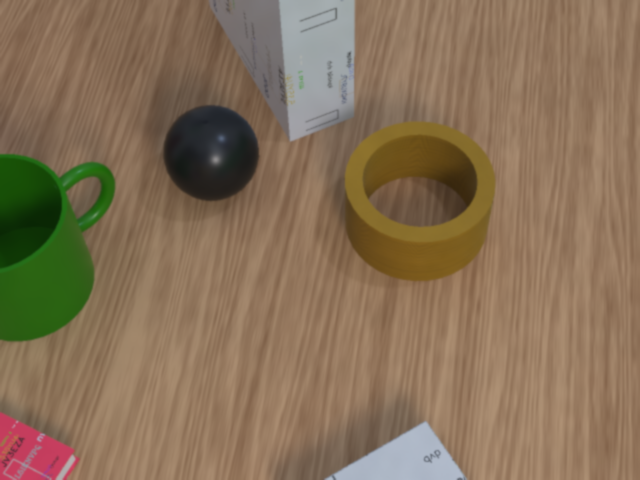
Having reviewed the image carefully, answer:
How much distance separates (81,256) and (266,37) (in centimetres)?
19.5

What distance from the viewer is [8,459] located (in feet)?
2.057

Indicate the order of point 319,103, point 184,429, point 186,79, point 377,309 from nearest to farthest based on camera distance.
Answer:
point 184,429
point 377,309
point 319,103
point 186,79

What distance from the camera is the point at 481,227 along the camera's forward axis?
687 mm

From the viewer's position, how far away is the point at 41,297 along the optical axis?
656mm

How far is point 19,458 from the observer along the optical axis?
24.69 inches

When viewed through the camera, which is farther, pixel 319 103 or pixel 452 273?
pixel 319 103

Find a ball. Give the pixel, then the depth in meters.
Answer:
(211, 152), 0.695 meters

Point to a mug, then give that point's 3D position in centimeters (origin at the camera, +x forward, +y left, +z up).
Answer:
[61,262], at (65.1, 16.1, -1.4)

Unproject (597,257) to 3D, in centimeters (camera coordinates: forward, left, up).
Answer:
(71.2, -18.9, -1.2)

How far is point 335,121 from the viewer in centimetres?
77.9

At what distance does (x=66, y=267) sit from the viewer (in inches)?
25.95

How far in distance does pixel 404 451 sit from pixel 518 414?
0.281 feet

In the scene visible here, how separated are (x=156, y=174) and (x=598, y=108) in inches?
13.09

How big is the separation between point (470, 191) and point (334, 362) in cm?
15.4

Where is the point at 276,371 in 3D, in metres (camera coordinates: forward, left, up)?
(0.671, 0.028, -0.084)

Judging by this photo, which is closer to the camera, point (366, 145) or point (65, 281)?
point (65, 281)

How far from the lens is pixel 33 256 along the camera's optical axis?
62.5cm

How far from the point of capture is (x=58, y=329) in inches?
27.24
